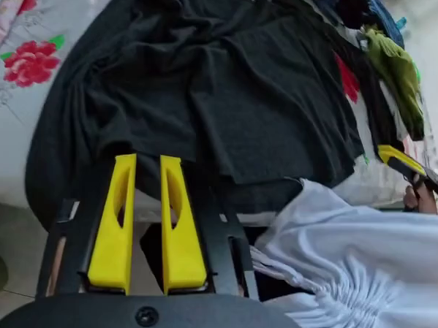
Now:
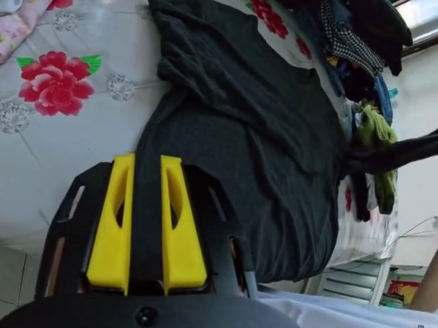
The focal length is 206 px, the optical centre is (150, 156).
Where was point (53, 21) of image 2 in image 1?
[23, 21]
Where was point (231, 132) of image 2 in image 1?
[200, 66]
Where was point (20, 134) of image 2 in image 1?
[6, 106]
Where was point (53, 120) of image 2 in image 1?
[31, 89]
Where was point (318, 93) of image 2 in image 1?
[306, 22]
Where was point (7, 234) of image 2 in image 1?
[5, 188]
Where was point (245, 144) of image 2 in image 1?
[219, 75]
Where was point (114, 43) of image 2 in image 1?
[74, 22]
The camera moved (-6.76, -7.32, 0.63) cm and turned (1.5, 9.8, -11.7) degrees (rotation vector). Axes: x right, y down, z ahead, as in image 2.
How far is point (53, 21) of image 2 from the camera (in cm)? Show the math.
In image 1: (23, 21)
Lens distortion: too large to triangulate
Depth: about 20.7 cm
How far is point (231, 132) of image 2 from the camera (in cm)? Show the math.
In image 1: (200, 66)
Lens distortion: too large to triangulate
Depth: about 27.6 cm
